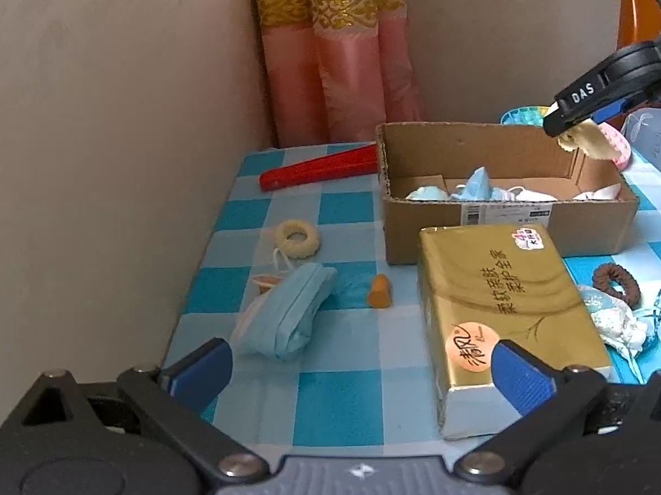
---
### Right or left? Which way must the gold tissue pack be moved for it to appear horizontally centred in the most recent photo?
left

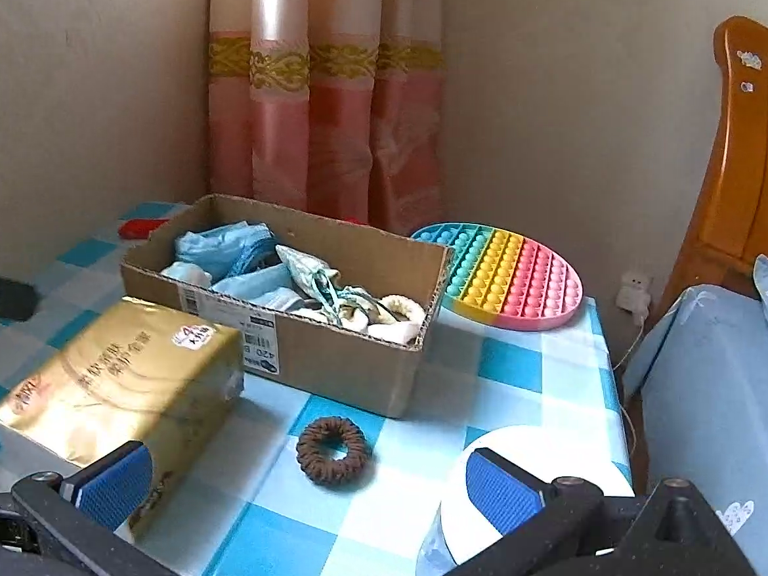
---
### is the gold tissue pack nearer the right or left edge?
left

